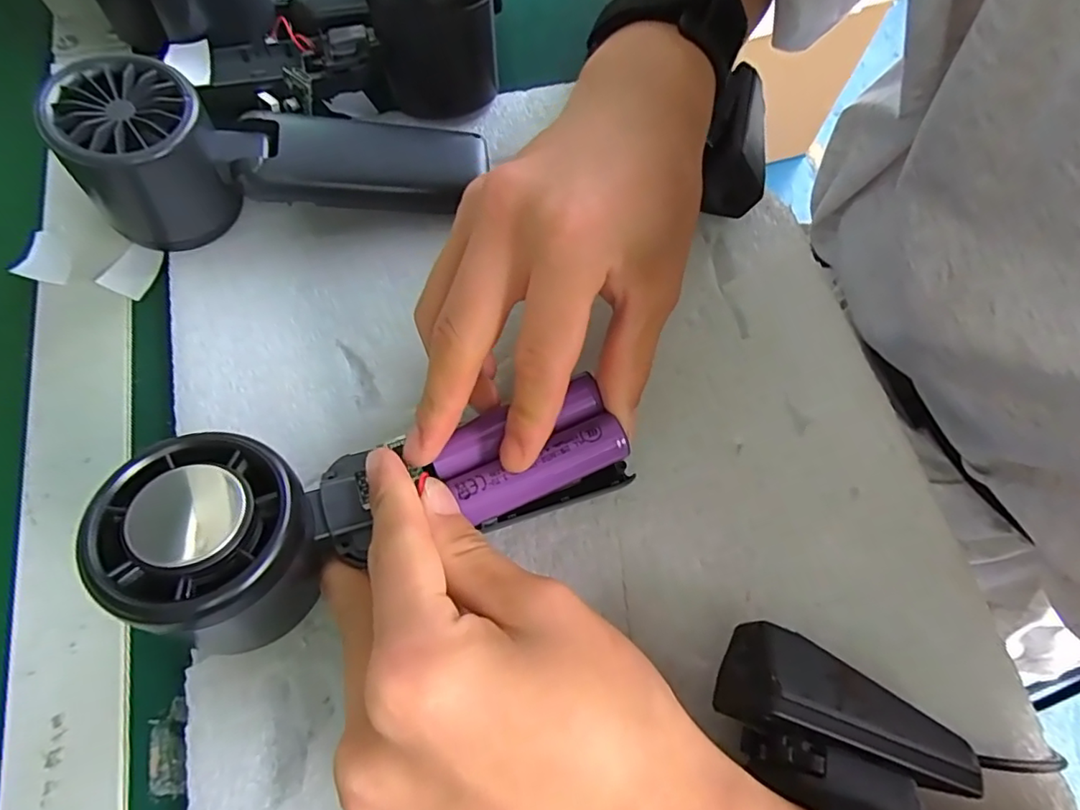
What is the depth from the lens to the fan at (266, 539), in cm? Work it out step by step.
Edges: (120, 617), (592, 375)
True size across the line of sight ≈ 17.0 cm
Size in pixels = √((592 - 120)² + (617 - 375)²) = 530 px
Focal length ≈ 570 px
Depth = focal length · true size / size in pixels = 570 · 17.0 / 530 = 18.3 cm
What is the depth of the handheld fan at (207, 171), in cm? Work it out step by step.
Edges: (36, 109), (456, 207)
True size across the line of sight ≈ 18.7 cm
Size in pixels = √((456 - 36)² + (207 - 109)²) = 431 px
Depth = focal length · true size / size in pixels = 570 · 18.7 / 431 = 24.7 cm
